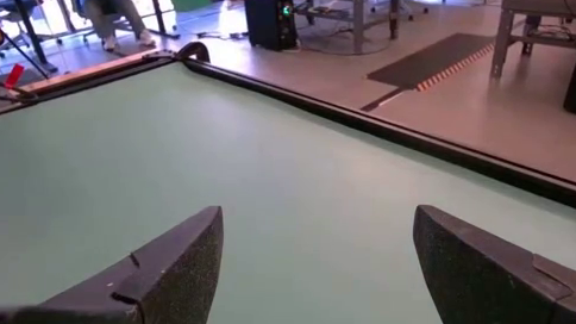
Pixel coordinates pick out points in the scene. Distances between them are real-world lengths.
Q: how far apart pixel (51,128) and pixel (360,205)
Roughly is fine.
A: 49 centimeters
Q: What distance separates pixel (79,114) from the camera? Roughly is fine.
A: 63 centimeters
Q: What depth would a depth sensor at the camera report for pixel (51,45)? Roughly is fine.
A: 349 centimeters
